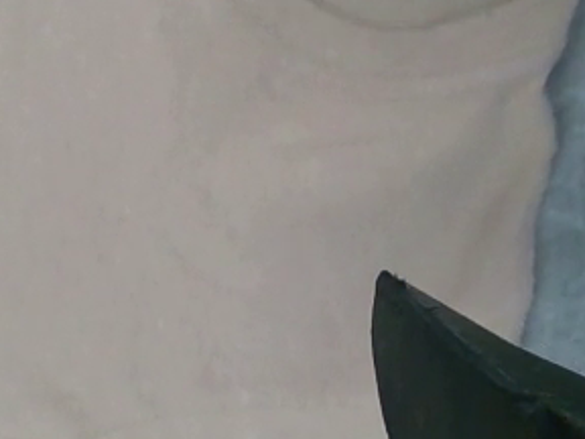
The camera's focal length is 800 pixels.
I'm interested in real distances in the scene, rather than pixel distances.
What is the direct line distance between point 569,385 and point 275,181? Roughly is fine. Say it as you would aloud. Answer: nineteen centimetres
Point 149,427 farther than point 569,385 by? Roughly is fine. Say it as you would aloud. Answer: twenty centimetres
How far away does point 557,187 sit from the point where this was shot? Roughly is fine. Say it as you would aloud. Answer: twenty-seven centimetres
i need the depth for point 275,181
Roughly is fine. Say it as you would aloud. Answer: twenty-eight centimetres
